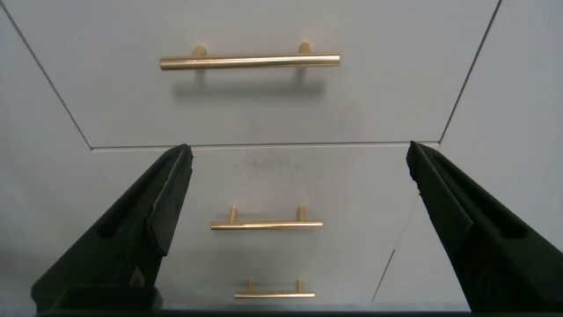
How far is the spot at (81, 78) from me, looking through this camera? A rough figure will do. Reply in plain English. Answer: The spot at (81, 78) lies at roughly 10 inches from the camera.
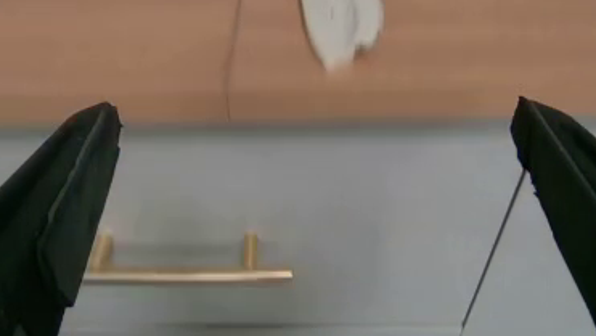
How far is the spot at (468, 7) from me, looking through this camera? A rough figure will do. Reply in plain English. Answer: The spot at (468, 7) lies at roughly 11 inches from the camera.
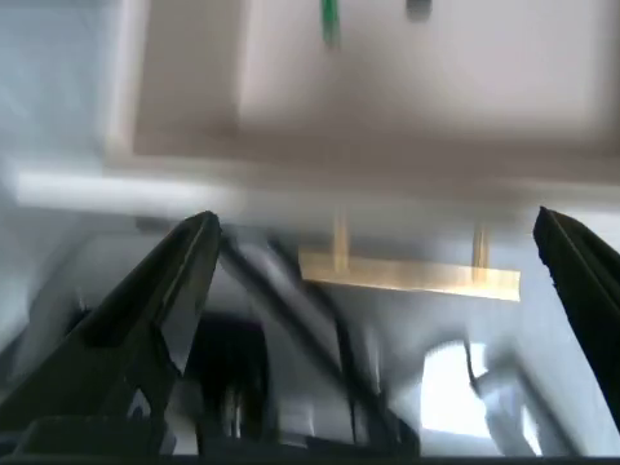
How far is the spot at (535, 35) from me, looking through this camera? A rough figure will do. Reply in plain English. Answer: The spot at (535, 35) lies at roughly 13 inches from the camera.
